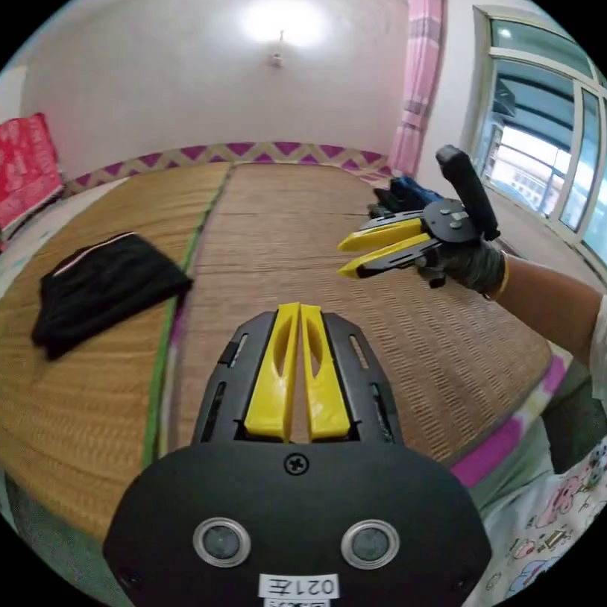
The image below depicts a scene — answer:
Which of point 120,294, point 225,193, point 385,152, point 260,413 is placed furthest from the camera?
point 385,152

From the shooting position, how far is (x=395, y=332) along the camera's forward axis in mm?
344

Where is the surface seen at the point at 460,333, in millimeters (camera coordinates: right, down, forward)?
(323, 63, 357)

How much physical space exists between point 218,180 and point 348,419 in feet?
3.962

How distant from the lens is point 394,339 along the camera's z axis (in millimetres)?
332

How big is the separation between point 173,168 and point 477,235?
78.20 inches

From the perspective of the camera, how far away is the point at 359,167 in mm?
1734

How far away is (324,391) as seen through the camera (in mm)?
73

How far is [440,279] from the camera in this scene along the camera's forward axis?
0.221 m

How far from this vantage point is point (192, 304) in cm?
35.0

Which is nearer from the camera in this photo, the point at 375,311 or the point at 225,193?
the point at 375,311

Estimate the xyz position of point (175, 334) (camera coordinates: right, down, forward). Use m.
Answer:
(-0.209, 0.051, 0.304)

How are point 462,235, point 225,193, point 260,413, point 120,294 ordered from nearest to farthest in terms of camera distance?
1. point 260,413
2. point 462,235
3. point 120,294
4. point 225,193

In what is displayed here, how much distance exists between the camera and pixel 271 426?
6.1 cm

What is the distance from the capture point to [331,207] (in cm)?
73.9

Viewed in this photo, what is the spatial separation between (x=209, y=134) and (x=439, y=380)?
2050 mm

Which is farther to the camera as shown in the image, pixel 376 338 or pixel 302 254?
pixel 302 254

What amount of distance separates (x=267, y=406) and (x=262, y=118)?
1.995m

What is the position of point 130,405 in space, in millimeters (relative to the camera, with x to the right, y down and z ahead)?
(-229, 135, 201)

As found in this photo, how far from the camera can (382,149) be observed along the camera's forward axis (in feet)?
5.279

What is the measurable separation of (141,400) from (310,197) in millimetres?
853

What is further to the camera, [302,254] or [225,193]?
[225,193]

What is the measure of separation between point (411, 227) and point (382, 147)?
2.072m
